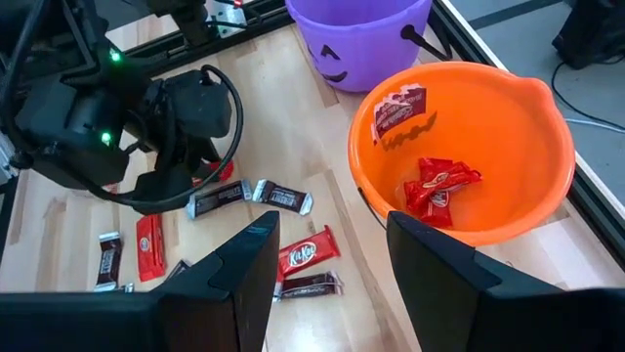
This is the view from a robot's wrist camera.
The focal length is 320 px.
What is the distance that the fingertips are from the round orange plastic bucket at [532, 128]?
The round orange plastic bucket is located 24.1 cm from the end effector's fingertips.
